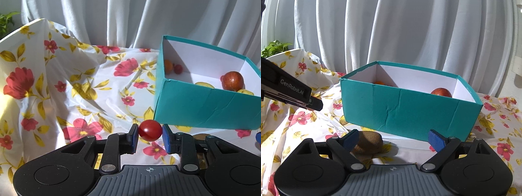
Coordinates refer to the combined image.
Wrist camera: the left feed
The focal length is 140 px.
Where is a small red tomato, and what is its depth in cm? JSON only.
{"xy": [150, 132], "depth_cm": 13.0}
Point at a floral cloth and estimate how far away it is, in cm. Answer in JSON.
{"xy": [74, 90], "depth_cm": 26.2}
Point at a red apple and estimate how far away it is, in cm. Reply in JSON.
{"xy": [232, 81], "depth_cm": 33.4}
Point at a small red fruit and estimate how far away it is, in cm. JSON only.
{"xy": [178, 69], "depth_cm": 40.3}
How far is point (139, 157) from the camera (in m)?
0.218
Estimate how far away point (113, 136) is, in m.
0.095
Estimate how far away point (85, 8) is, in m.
0.381
